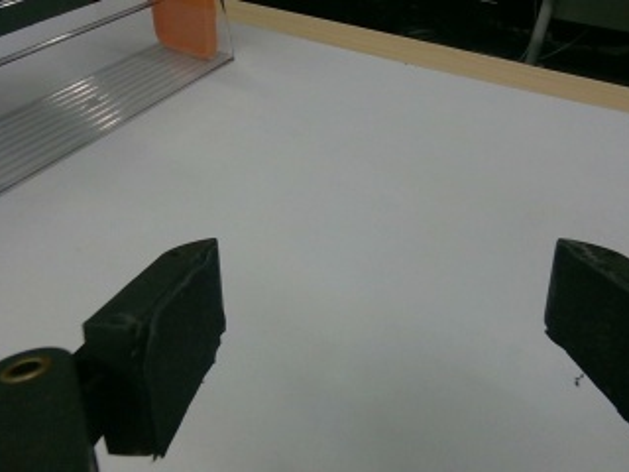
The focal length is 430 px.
### Any idea how far the surface at (93, 274) is from the surface at (382, 435) in millimeters?
175 mm.

### Nearer to camera: the surface at (299, 353), or the surface at (382, 435)?
The surface at (382, 435).

### I'd like to know the distance between the surface at (470, 413) and the surface at (299, 353). In millimeters, please.
79 mm.

### Can you tell how far the surface at (28, 268) is from the camera in millimeters?
249 mm.

### distance from camera to the surface at (470, 413) in millimeters?
174 mm.

### Tell me the distance between the camera and the surface at (488, 130). In millimeters, please.
307 mm.

